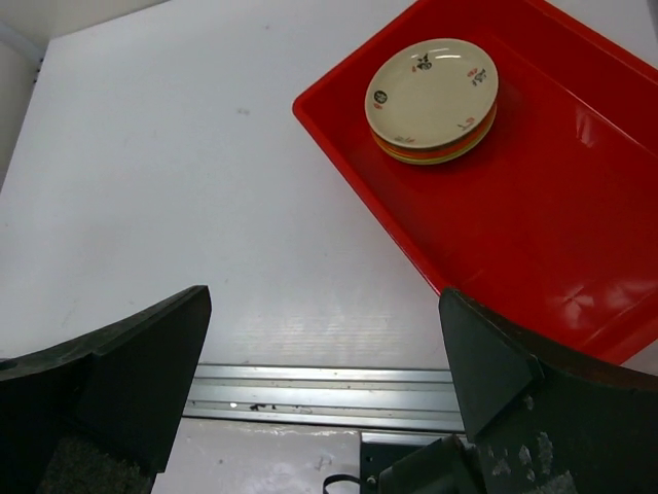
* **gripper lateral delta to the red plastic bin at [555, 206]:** 9.4 inches to the right.
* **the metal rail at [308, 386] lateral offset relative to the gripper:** 1.1 inches to the left.
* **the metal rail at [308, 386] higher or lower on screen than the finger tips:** Lower.
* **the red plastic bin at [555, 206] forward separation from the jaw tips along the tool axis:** 9.1 inches.
